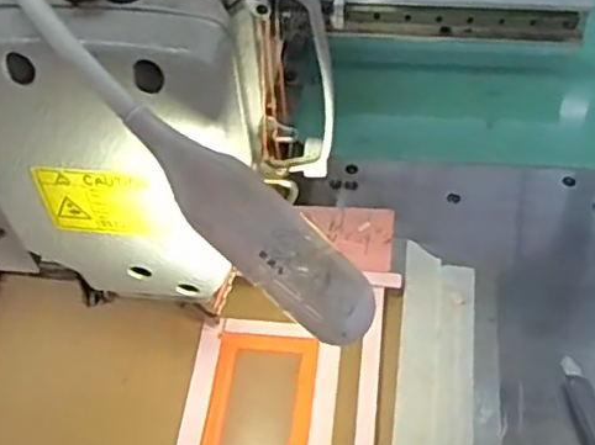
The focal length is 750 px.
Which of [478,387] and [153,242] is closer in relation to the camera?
[153,242]

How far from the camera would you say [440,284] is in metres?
0.500

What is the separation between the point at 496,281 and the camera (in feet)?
1.659

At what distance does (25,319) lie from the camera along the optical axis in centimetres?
50.6

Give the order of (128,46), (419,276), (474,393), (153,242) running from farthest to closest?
(419,276) → (474,393) → (153,242) → (128,46)

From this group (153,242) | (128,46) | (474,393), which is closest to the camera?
(128,46)

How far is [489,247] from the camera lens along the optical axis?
523mm

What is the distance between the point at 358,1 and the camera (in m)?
0.628

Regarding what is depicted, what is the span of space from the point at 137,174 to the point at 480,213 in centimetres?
30.8

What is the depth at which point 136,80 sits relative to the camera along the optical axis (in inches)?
10.93

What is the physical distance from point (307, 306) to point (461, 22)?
42.0cm

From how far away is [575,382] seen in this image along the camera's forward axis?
1.485 ft

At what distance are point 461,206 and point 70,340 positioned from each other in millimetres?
290

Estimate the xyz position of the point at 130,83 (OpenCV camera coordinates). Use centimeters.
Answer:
(-6.0, -5.0, 27.7)

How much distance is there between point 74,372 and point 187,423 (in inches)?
3.36

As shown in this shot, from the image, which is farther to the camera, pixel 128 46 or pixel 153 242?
pixel 153 242

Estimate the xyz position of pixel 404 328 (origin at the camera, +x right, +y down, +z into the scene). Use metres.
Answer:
(0.070, 0.070, 0.482)

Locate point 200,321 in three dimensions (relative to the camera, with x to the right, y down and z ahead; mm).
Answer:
(-65, 66, 495)

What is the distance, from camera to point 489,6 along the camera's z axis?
2.015 ft

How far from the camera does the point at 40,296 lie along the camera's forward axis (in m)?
0.516

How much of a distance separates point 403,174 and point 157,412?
256 millimetres

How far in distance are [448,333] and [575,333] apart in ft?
0.272

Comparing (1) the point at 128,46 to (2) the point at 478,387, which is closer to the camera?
(1) the point at 128,46
